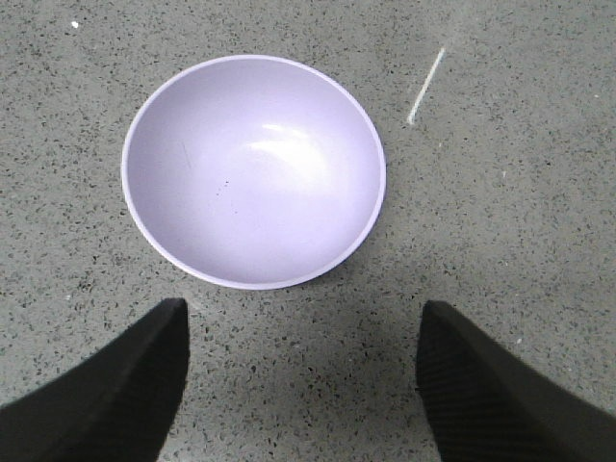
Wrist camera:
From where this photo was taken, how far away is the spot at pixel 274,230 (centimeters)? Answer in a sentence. Along the camera's viewing axis, the spot at pixel 274,230 is 28.1 cm out.
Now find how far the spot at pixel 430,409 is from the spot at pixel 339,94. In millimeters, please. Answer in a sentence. Taking depth into account, the spot at pixel 339,94 and the spot at pixel 430,409 are 194 mm apart.
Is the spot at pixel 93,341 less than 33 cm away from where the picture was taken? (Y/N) Y
